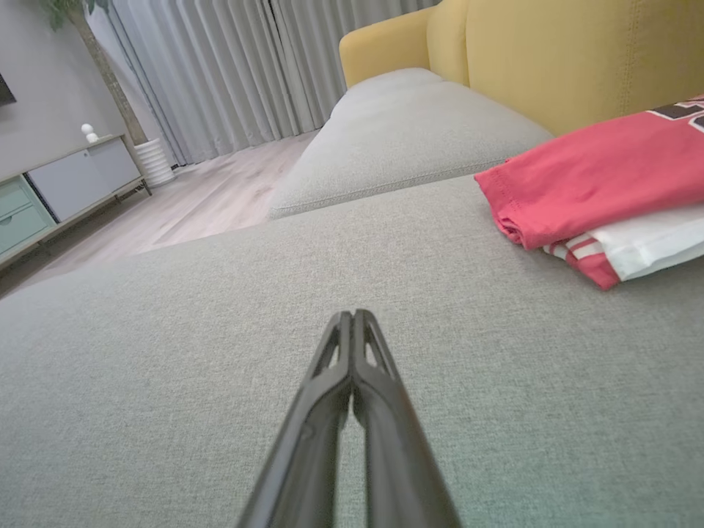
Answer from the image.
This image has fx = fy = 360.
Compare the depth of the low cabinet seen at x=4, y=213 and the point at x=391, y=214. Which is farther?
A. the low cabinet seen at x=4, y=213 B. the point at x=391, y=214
A. the low cabinet seen at x=4, y=213
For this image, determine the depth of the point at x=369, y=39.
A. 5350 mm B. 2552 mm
B. 2552 mm
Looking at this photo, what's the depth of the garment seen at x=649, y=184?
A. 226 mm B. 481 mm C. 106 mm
A. 226 mm
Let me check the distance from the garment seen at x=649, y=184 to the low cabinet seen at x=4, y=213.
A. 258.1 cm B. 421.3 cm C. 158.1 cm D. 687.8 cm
A. 258.1 cm
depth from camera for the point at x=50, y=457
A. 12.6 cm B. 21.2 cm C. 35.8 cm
B. 21.2 cm
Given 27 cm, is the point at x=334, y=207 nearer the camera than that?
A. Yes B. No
B. No
